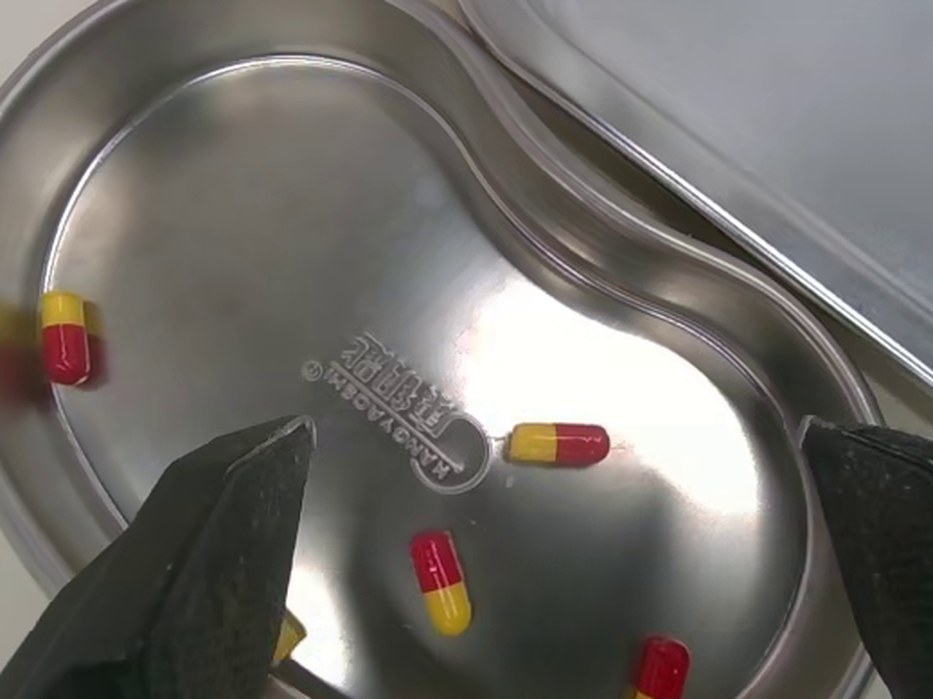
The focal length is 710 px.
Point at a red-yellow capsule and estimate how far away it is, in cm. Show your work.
Location: (434, 552)
Edge pixels: (426, 532), (457, 635)
Size in pixels = √((457 − 426)² + (635 − 532)²) = 108 px
Physical size ≈ 1.9 cm
Depth = focal length × physical size / size in pixels = 710 × 1.9 / 108 = 12.5 cm
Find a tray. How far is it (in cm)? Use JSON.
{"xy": [306, 202], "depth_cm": 14.9}
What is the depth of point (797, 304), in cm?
12.2
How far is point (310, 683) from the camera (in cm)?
12.6
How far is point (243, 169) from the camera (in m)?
0.150
